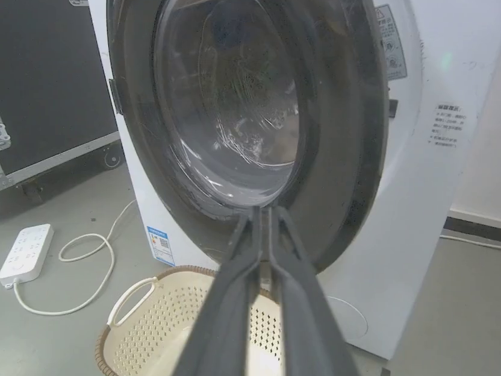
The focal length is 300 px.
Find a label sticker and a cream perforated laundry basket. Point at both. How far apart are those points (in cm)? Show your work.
Label sticker: pixel (395, 56), depth ≈ 33.3 cm
Cream perforated laundry basket: pixel (141, 343), depth ≈ 55.5 cm
Gap across the image ≈ 58.0 cm
Depth gap = 55.5 - 33.3 = 22.2 cm
Total distance = √(gap across the image² + depth gap²) = √(58.0² + 22.2²) = 62.1 cm
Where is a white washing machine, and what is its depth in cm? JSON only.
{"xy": [253, 67], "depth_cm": 44.6}
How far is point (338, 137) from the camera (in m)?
0.272
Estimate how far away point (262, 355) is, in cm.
57.4
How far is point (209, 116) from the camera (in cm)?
52.1
